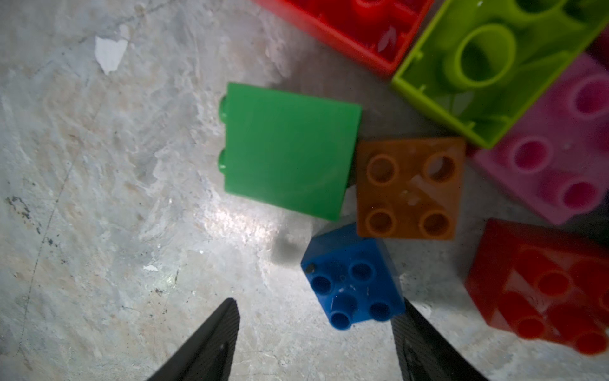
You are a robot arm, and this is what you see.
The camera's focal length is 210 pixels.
Question: If the lego at pixel (x=538, y=278) stays put and the blue brick at pixel (x=347, y=266) is nudged so they separate, which way is the blue brick at pixel (x=347, y=266) nudged, left or right, as the camera sees it?
Answer: Left

Question: If the gripper swept sideways toward the lego at pixel (x=538, y=278), which of its sides, right or left, would the gripper reach last, as seen from the camera?
Answer: Right

Question: From the viewpoint of someone facing the lens, which side is the orange brick at pixel (x=409, y=172) on when compared to the green brick at pixel (x=284, y=162), left or right?
Answer: Left

Question: Reading the image from its top edge downward, does the orange brick at pixel (x=409, y=172) come after the blue brick at pixel (x=347, y=266)?
Answer: No

